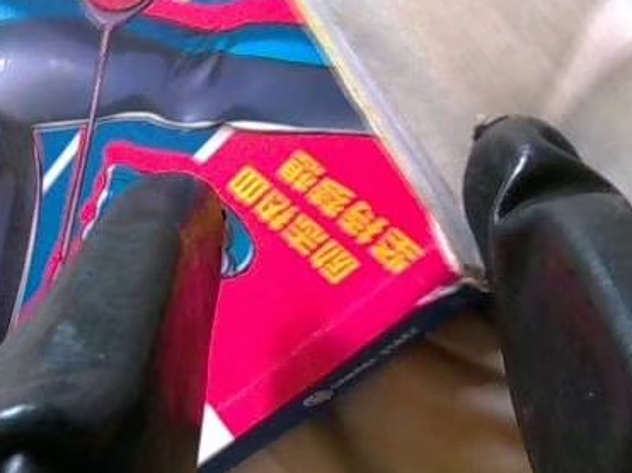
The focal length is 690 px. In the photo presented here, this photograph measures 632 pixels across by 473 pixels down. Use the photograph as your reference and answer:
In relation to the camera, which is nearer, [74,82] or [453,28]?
[453,28]

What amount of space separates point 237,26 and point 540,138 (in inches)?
2.63

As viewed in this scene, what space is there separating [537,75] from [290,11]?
4.6cm

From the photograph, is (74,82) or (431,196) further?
(74,82)

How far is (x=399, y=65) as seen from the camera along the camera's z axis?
11.6 centimetres

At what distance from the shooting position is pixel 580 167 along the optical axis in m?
0.08

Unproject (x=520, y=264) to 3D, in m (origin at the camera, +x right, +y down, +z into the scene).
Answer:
(0.024, 0.003, 0.078)

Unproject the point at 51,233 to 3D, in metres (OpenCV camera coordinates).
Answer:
(-0.059, 0.000, 0.152)

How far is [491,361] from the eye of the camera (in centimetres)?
10.4

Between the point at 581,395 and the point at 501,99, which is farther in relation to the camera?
the point at 501,99

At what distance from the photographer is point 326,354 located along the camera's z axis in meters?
0.11

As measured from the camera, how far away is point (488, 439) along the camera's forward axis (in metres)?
0.10

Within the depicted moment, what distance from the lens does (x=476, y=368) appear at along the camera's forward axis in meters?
0.10

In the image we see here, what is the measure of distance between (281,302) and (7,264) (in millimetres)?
81

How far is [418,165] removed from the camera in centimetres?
10.6

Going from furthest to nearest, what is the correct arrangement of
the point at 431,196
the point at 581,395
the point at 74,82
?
the point at 74,82, the point at 431,196, the point at 581,395

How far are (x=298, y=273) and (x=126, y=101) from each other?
59 mm

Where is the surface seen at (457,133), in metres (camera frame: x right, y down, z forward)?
(0.023, -0.016, 0.110)

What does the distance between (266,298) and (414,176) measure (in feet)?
0.11

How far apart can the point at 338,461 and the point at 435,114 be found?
62 millimetres

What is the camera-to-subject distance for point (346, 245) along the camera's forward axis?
10.8 cm

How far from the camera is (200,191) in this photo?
0.09 m

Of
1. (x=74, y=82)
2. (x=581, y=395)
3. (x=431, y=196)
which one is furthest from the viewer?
(x=74, y=82)
